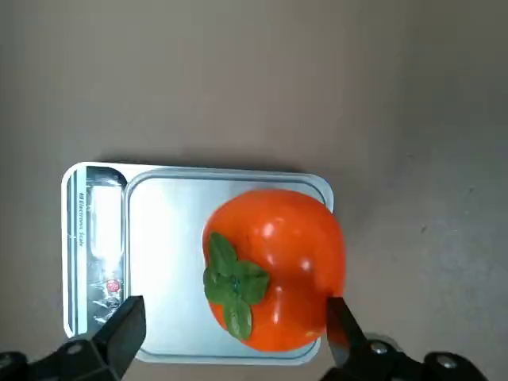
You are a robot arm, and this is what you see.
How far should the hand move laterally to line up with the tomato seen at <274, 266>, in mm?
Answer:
17mm right
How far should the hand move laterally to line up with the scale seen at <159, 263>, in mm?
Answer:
61mm left
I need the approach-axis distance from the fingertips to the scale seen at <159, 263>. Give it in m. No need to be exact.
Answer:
about 0.07m
